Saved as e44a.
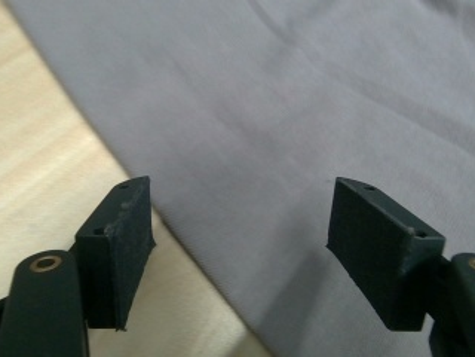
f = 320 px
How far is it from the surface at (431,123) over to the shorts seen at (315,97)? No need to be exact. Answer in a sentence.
distance from the surface at (431,123) to the shorts seen at (315,97) is roughly 0.05 metres

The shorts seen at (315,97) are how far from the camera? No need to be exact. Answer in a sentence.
The depth at the shorts seen at (315,97) is 0.15 metres.

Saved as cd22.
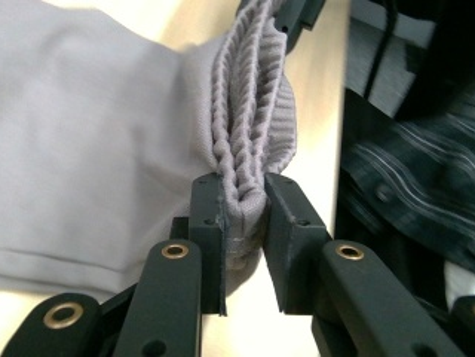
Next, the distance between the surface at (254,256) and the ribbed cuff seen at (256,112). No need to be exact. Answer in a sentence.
distance from the surface at (254,256) to the ribbed cuff seen at (256,112) is roughly 0.05 metres

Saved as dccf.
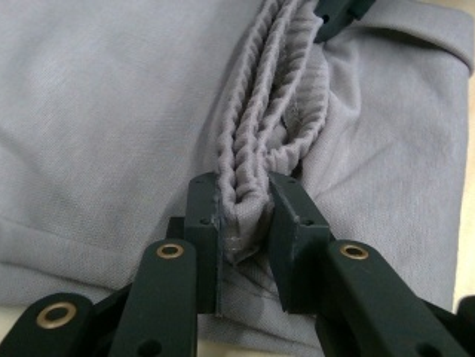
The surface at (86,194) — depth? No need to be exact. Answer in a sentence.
Along the camera's viewing axis, the surface at (86,194) is 0.09 metres out.

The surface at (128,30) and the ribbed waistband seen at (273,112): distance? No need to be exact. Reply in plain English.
Straight-line distance, the surface at (128,30) to the ribbed waistband seen at (273,112): 0.08 metres.

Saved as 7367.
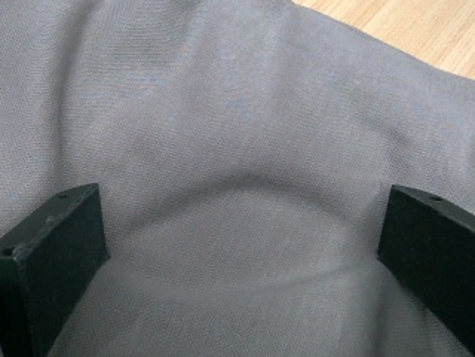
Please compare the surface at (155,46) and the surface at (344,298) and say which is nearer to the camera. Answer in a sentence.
Between the surface at (155,46) and the surface at (344,298), the one that comes first in depth is the surface at (344,298).

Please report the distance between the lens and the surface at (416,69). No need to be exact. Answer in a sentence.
The photo places the surface at (416,69) at a depth of 0.15 metres.

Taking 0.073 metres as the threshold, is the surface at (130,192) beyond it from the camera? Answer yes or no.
yes

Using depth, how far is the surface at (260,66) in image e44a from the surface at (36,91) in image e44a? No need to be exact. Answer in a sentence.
The straight-line distance between the surface at (260,66) in image e44a and the surface at (36,91) in image e44a is 0.10 metres.

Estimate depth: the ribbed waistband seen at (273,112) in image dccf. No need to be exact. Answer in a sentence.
Along the camera's viewing axis, the ribbed waistband seen at (273,112) in image dccf is 0.11 metres out.

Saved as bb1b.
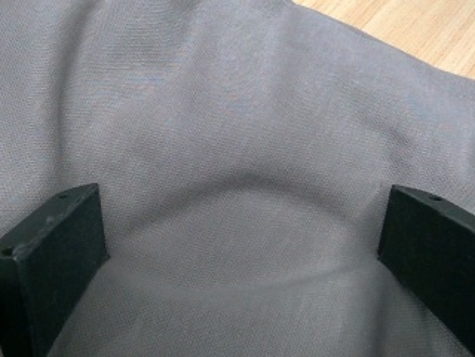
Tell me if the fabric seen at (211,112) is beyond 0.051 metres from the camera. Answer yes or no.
yes

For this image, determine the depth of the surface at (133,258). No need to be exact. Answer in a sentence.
The surface at (133,258) sits 0.09 metres from the camera.

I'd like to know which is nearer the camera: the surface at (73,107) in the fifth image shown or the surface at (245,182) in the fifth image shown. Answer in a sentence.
Of the surface at (73,107) in the fifth image shown and the surface at (245,182) in the fifth image shown, the camera is closer to the surface at (245,182) in the fifth image shown.

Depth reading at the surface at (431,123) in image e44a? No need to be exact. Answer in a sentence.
Relative to the camera, the surface at (431,123) in image e44a sits at a depth of 0.15 metres.

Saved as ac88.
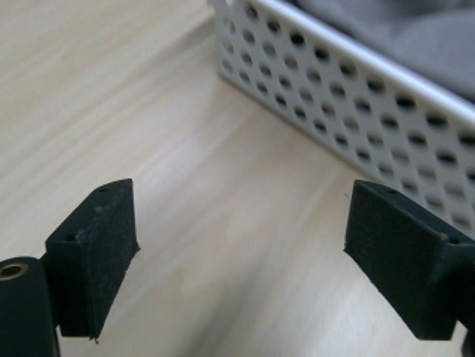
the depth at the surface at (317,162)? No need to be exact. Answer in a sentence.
The distance from the camera to the surface at (317,162) is 0.20 metres.

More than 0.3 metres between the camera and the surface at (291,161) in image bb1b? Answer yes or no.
no

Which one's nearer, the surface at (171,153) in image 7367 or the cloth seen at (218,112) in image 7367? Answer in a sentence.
Of the surface at (171,153) in image 7367 and the cloth seen at (218,112) in image 7367, nearest the camera position is the surface at (171,153) in image 7367.

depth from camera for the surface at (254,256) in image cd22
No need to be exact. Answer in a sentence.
From where the picture was taken, the surface at (254,256) in image cd22 is about 0.11 metres away.

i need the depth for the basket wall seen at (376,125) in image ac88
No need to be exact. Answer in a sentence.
The camera sees the basket wall seen at (376,125) in image ac88 at a depth of 0.16 metres.

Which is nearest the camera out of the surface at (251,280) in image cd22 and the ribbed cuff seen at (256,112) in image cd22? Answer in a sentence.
Of the two, the surface at (251,280) in image cd22 and the ribbed cuff seen at (256,112) in image cd22, the one nearest the camera is the ribbed cuff seen at (256,112) in image cd22.

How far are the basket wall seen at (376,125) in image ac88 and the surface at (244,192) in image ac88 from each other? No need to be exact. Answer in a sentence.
As the crow flies, the basket wall seen at (376,125) in image ac88 to the surface at (244,192) in image ac88 is 0.08 metres.

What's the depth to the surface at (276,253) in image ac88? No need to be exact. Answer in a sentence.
The surface at (276,253) in image ac88 is at a depth of 0.17 metres.

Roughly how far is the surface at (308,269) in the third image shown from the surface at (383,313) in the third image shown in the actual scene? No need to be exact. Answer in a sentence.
The distance from the surface at (308,269) in the third image shown to the surface at (383,313) in the third image shown is 0.02 metres.

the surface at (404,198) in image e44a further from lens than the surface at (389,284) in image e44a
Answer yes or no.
yes

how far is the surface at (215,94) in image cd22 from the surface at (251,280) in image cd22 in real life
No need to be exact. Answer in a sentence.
The distance separating the surface at (251,280) in image cd22 and the surface at (215,94) in image cd22 is roughly 0.09 metres.

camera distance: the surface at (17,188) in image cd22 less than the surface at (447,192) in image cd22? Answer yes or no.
yes

